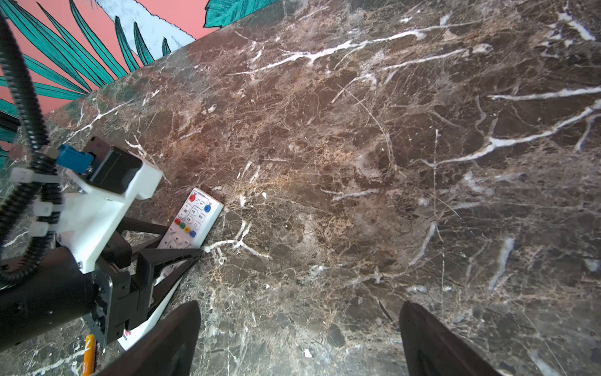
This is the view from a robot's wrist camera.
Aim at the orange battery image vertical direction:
down
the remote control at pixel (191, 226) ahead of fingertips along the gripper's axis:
15.7 cm
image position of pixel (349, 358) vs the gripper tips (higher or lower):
lower
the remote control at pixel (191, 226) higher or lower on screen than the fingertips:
higher
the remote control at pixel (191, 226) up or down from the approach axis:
down
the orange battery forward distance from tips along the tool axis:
10.0 cm
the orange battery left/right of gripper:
left
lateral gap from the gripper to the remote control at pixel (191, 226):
left 13.1 cm
